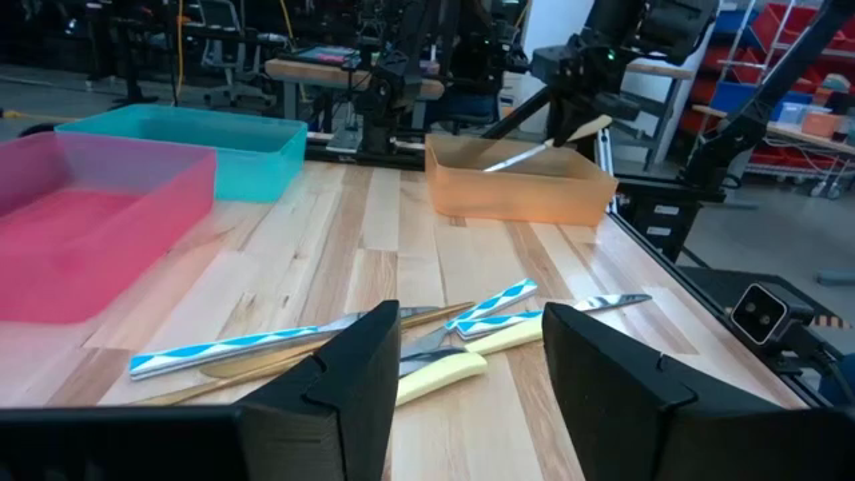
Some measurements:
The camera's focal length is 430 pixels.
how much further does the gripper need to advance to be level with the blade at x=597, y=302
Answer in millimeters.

276 millimeters

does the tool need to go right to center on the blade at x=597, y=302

yes

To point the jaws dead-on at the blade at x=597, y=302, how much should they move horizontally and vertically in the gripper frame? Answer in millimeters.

right: 149 millimeters, down: 139 millimeters

